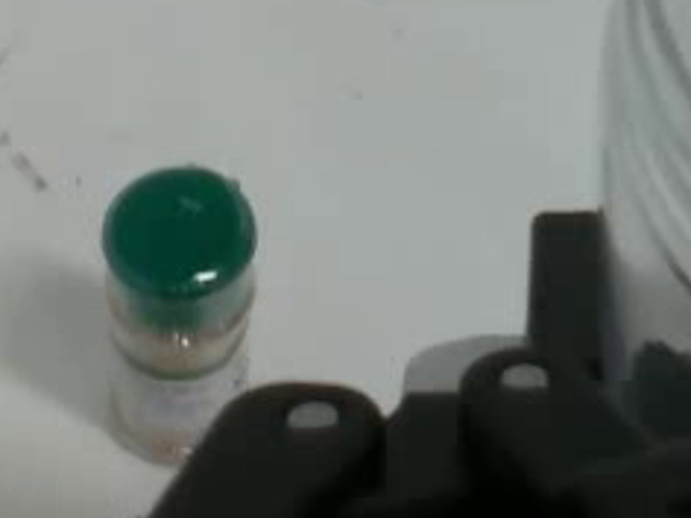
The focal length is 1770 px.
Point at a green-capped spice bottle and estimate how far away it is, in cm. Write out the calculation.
Position in the image: (180, 229)
Endpoints: (112, 314), (247, 314)
Size in the image = 247 - 112 = 135 px
Physical size ≈ 3.3 cm
Depth = focal length × physical size / size in the image = 1770 × 3.3 / 135 = 43.3 cm
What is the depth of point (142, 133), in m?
0.56
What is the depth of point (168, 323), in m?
0.44
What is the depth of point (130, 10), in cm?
58.6
